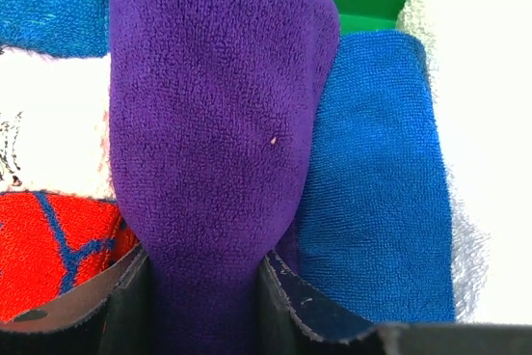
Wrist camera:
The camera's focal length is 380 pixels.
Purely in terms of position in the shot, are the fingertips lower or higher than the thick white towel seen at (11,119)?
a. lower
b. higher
a
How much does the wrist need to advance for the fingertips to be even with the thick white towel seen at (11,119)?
19 millimeters
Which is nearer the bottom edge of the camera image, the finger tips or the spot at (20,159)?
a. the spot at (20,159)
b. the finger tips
b
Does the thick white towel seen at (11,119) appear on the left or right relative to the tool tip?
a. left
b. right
a
